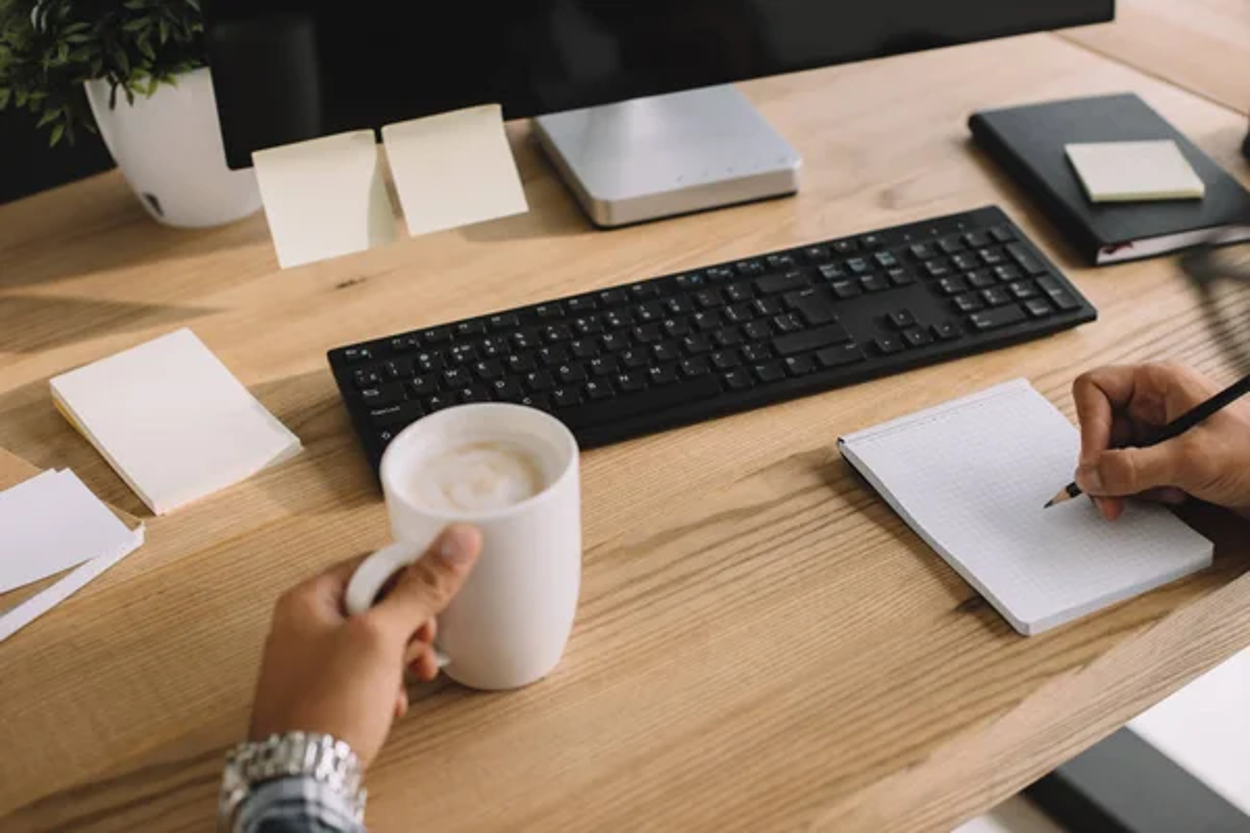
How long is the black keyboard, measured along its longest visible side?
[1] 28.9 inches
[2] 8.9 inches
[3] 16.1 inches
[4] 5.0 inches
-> 3
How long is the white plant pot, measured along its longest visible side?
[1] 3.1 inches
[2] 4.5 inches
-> 2
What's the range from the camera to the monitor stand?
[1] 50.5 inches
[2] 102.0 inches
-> 1
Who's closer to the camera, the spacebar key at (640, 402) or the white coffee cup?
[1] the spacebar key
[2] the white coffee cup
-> 2
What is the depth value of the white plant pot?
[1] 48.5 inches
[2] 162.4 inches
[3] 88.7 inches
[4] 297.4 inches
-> 1
